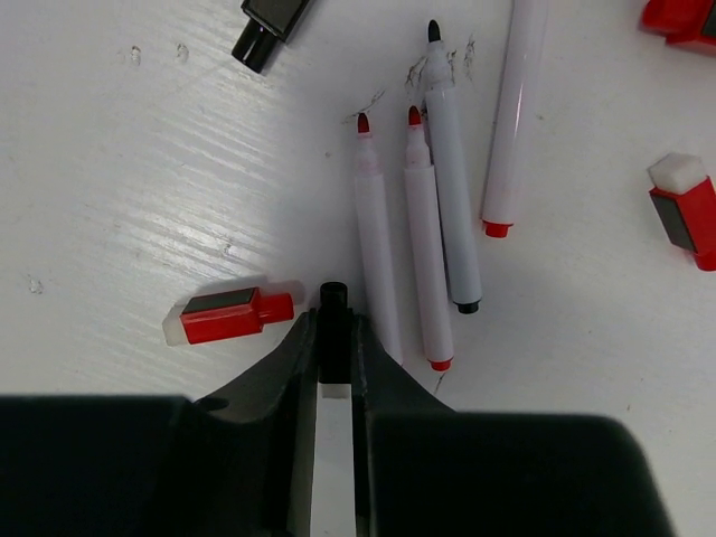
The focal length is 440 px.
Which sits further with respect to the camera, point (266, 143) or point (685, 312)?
point (685, 312)

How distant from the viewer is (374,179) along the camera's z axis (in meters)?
0.134

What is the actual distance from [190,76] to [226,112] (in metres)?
0.013

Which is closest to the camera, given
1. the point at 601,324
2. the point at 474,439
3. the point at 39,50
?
the point at 474,439

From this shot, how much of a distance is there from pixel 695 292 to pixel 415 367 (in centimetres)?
10.5

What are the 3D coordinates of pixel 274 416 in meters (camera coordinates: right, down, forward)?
(-0.013, 0.023, 0.068)

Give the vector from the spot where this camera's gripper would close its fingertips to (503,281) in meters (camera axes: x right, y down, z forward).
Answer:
(0.057, -0.014, 0.002)

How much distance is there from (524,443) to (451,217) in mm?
108

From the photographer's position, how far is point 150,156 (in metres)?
0.129

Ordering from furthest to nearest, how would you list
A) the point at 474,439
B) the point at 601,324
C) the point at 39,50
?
1. the point at 601,324
2. the point at 39,50
3. the point at 474,439

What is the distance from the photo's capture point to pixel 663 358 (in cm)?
16.8

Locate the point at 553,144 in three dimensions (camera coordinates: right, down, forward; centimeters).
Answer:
(6.1, -3.9, 13.5)

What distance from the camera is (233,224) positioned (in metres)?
0.138

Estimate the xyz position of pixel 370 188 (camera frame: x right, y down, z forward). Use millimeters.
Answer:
(4, -25, 134)

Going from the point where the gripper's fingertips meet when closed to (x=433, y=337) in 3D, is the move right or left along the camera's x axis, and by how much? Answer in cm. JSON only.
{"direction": "right", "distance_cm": 3.2}

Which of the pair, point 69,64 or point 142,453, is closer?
point 142,453

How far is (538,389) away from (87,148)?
0.577 ft

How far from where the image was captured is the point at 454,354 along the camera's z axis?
0.161m

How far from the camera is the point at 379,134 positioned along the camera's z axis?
5.12 inches

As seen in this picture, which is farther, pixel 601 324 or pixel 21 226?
pixel 601 324

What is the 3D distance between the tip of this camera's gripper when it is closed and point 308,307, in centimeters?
1.2

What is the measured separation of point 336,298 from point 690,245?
116 mm

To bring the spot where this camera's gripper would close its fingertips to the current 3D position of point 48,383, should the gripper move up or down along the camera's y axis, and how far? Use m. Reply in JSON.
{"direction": "down", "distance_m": 0.022}

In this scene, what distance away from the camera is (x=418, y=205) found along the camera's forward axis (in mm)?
134

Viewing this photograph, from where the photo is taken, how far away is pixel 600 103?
131 mm

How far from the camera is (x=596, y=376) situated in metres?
0.169

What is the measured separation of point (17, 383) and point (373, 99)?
0.516 ft
